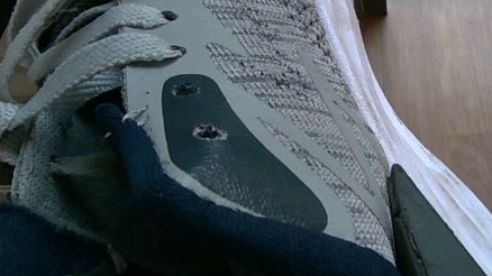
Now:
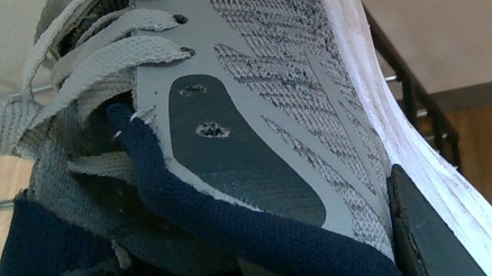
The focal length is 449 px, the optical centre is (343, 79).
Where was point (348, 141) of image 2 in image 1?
moved
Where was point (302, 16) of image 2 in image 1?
moved
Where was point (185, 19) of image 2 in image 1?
moved
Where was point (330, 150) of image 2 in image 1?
moved
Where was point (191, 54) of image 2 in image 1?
moved
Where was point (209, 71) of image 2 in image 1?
moved
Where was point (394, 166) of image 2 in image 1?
on the gripper
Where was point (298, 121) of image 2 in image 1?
moved
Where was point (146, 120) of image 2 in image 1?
on the gripper
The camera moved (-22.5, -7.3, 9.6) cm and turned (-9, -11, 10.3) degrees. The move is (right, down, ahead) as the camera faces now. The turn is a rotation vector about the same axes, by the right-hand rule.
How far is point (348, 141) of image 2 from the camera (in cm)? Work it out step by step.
In image 1: it moved, so can't triangulate
Estimated depth ≈ 8.7 cm
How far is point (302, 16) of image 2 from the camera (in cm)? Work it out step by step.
In image 1: it moved, so can't triangulate
Estimated depth ≈ 11.4 cm
